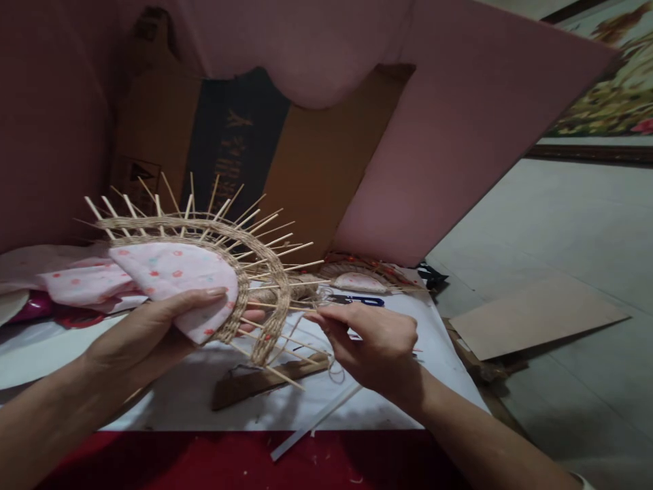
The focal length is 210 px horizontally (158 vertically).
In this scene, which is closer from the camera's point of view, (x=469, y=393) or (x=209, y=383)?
(x=209, y=383)

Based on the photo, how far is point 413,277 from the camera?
605mm

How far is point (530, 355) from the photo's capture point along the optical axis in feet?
3.631

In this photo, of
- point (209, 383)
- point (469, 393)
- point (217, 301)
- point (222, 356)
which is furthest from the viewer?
point (469, 393)

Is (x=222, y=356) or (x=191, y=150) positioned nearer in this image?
(x=222, y=356)

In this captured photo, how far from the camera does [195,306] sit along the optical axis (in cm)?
17.3

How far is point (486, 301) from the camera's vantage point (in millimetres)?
1345

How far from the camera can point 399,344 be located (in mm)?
168

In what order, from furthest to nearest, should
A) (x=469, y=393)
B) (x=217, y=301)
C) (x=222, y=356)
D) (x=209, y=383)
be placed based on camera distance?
(x=469, y=393) > (x=222, y=356) > (x=209, y=383) > (x=217, y=301)

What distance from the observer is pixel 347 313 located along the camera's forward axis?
7.12 inches

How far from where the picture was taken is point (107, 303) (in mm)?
254

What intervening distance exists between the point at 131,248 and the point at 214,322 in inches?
4.92

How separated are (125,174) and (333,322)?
470mm

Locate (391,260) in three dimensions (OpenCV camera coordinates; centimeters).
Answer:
(18.4, 6.3, 64.3)

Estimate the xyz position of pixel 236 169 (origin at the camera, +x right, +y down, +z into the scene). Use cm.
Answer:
(-16.0, -17.7, 36.3)

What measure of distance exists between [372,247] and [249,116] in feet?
1.549

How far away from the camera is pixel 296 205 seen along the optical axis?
40.8 cm

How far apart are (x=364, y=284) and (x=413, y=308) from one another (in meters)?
0.119

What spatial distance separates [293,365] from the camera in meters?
0.271

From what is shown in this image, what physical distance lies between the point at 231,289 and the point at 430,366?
0.352 m

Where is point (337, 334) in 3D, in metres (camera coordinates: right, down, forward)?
(0.009, 0.107, 0.194)

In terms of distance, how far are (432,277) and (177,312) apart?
1.719 m
